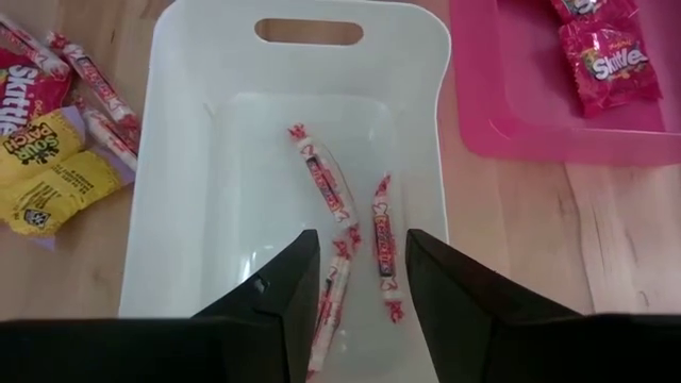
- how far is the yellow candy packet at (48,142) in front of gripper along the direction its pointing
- Along the tool axis, the yellow candy packet at (48,142) sits beyond the tool tip by 93 millimeters.
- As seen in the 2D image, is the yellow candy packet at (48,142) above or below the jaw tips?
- The yellow candy packet at (48,142) appears above the jaw tips in the 2D image.
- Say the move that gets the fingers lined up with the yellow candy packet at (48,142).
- Lining up the fingers on the yellow candy packet at (48,142) means moving them 174 millimeters left and 14 millimeters up.
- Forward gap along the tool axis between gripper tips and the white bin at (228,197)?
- The forward distance from the fingertips along the approach axis to the white bin is 103 millimeters.
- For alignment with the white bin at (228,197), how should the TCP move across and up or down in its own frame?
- The in-plane displacement from the gripper axis to the white bin at (228,197) amounts to 79 millimeters left and 23 millimeters down.
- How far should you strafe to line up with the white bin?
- Relative to the jaws, the side-to-side position of the white bin is 79 millimeters left.
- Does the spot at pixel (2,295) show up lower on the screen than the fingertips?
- Yes.
